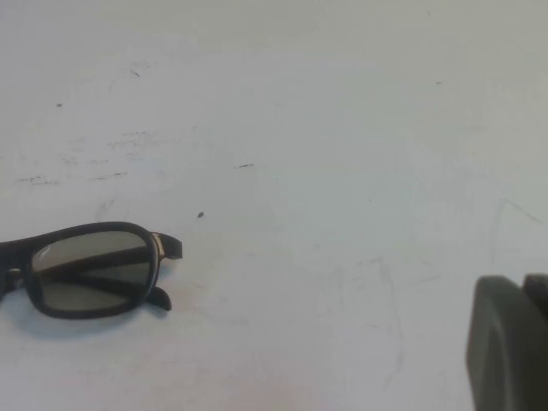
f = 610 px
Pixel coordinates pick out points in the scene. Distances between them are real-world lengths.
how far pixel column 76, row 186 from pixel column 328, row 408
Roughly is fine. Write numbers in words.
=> twenty centimetres
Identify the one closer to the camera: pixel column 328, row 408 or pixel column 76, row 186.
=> pixel column 328, row 408
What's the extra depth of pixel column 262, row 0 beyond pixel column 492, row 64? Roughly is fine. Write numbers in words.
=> eight centimetres
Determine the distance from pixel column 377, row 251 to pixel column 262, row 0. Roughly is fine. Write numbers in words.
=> twenty-seven centimetres
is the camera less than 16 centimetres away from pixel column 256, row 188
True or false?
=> false
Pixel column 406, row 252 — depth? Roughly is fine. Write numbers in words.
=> thirty-two centimetres
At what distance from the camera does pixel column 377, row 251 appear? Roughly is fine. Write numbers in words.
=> thirty-two centimetres
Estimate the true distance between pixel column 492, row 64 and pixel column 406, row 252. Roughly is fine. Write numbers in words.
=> eighteen centimetres
